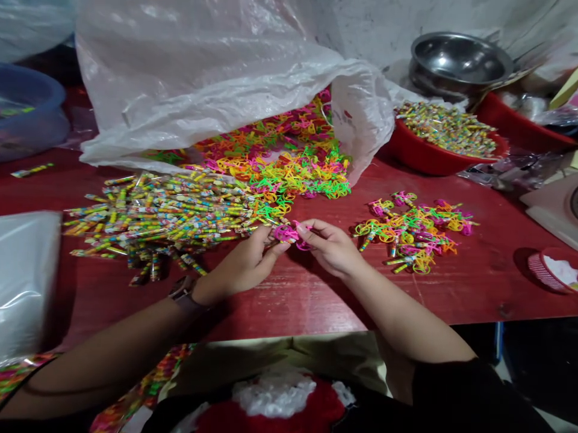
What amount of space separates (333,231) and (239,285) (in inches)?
6.48

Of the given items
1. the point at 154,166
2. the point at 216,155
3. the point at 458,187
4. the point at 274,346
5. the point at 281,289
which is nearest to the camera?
the point at 281,289

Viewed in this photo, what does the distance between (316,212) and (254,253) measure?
23.0 centimetres

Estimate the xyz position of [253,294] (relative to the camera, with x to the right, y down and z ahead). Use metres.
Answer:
(-0.059, 0.178, 0.330)

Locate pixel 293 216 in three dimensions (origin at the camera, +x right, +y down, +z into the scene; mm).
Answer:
(13, 1, 430)

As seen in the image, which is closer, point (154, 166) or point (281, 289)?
point (281, 289)

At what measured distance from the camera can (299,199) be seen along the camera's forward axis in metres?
0.460

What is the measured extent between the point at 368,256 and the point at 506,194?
0.606m

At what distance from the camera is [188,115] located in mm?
317

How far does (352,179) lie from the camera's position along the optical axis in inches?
19.17

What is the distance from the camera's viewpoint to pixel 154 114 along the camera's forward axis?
318 millimetres

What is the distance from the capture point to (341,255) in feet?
0.864

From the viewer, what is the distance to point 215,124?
0.321 m

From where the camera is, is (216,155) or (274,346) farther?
(216,155)

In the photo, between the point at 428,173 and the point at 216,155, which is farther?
the point at 428,173

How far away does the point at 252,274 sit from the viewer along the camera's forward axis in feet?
0.838

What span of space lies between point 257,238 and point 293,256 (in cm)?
13.5

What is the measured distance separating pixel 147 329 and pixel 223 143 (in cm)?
45.2

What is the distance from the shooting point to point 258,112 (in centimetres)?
28.8

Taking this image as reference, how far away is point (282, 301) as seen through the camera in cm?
32.7

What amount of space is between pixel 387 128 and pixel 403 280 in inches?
17.01

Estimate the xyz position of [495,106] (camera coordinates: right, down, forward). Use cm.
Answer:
(70.8, -50.1, 58.0)

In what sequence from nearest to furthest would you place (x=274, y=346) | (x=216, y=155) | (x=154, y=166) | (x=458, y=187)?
(x=274, y=346) < (x=154, y=166) < (x=216, y=155) < (x=458, y=187)
